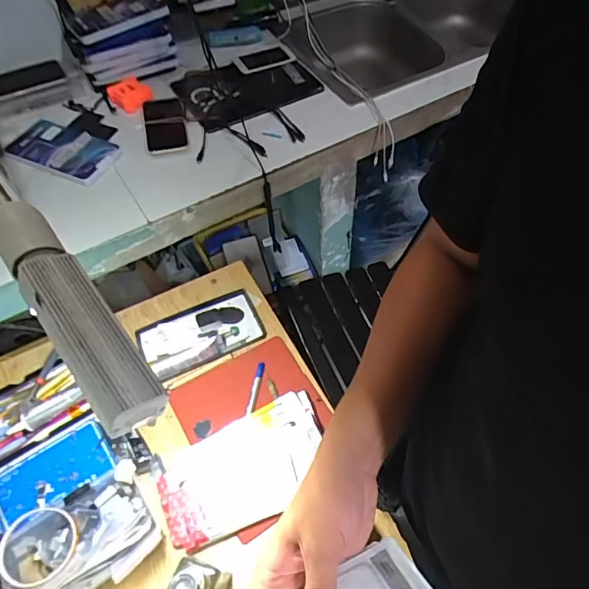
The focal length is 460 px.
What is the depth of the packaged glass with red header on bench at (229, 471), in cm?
64.5
